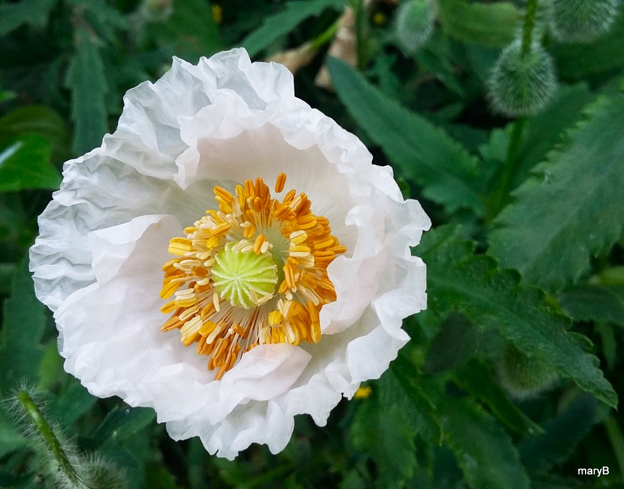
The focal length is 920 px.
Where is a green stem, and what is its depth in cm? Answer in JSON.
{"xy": [509, 169], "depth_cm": 26.5}
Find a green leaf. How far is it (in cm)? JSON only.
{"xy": [506, 308], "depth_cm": 20.4}
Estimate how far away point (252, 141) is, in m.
0.219
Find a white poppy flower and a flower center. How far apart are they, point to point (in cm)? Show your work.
White poppy flower: pixel (227, 258), depth ≈ 22.8 cm
Flower center: pixel (250, 274), depth ≈ 22.6 cm
Difference across the image ≈ 0.7 cm
Depth difference = 22.8 - 22.6 = 0.2 cm
Total distance = √(difference across the image² + depth difference²) = √(0.7² + 0.2²) = 0.7 cm
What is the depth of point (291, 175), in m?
0.229
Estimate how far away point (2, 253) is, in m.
0.295
